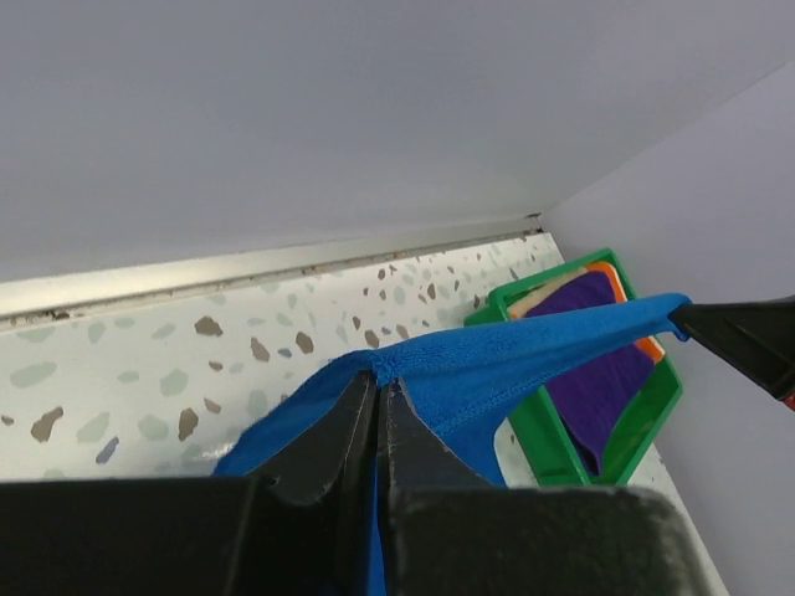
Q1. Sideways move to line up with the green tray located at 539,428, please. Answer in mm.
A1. 145 right

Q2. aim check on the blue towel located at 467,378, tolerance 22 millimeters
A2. No.

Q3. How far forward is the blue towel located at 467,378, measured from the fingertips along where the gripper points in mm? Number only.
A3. 11

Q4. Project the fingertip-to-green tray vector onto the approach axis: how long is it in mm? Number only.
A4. 149

